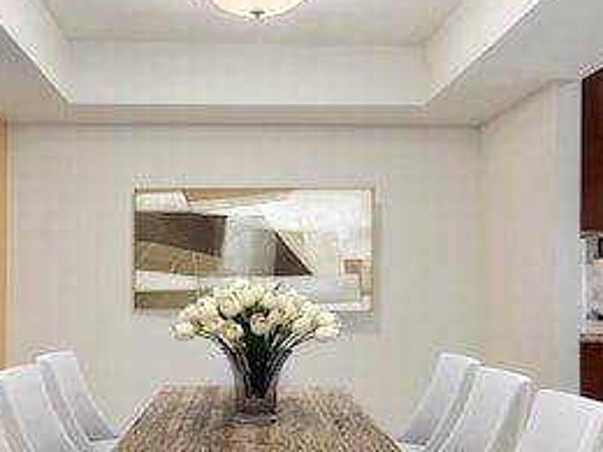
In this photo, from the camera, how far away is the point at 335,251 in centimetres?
528

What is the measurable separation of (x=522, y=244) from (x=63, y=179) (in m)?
2.87

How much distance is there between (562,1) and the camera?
10.5 ft

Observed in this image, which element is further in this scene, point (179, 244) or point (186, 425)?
point (179, 244)

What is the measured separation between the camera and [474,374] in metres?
3.52

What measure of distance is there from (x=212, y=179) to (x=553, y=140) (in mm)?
2102

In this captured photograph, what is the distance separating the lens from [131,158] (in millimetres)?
5243

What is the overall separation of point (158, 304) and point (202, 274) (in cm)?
35

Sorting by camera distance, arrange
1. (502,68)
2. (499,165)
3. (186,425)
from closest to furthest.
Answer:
(186,425) → (502,68) → (499,165)

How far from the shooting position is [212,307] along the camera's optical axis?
2815 mm

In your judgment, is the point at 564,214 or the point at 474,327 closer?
the point at 564,214

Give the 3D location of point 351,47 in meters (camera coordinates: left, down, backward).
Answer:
(-0.28, -1.02, -4.79)

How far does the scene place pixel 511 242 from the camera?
16.0 feet

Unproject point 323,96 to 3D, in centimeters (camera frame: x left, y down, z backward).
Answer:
(-12, -74, -477)

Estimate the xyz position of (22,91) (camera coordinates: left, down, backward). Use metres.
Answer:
(1.52, -0.72, -4.34)

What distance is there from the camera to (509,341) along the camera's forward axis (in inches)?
191

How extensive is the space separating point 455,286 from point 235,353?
2787 millimetres

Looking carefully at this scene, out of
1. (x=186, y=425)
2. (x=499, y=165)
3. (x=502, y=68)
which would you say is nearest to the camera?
(x=186, y=425)

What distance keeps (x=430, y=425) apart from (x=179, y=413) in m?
1.28

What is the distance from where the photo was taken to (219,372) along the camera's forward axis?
507cm

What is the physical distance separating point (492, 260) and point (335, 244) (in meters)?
0.99

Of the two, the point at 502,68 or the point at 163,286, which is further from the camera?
the point at 163,286

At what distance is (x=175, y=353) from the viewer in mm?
5160
